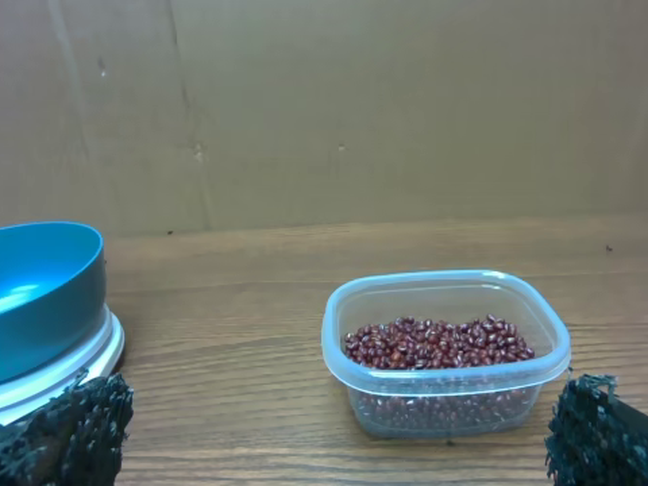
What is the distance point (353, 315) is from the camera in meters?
0.34

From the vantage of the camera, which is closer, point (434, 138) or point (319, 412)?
point (319, 412)

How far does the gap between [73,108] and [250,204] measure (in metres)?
0.25

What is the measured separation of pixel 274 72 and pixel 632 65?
1.475 ft

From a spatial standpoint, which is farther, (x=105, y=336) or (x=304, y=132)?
(x=304, y=132)

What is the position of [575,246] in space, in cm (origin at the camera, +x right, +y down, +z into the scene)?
(31.2, 0.4, 52.6)

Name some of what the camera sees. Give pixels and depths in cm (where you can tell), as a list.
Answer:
- beans (436, 342): 32.1 cm
- bowl (6, 297)

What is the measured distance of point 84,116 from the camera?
57.7 cm

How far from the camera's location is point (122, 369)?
38.5 centimetres

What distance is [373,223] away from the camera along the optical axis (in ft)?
2.06

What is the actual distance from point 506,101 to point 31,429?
596 millimetres

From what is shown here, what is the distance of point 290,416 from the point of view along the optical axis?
324mm

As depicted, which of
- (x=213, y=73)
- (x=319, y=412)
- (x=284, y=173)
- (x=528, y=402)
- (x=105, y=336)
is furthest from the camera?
(x=284, y=173)

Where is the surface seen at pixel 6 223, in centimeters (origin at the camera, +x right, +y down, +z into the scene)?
(-45.5, -2.8, 64.7)

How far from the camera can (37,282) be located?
419 mm

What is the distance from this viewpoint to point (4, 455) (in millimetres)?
64

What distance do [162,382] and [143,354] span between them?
0.05 meters

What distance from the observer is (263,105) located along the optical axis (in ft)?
1.85
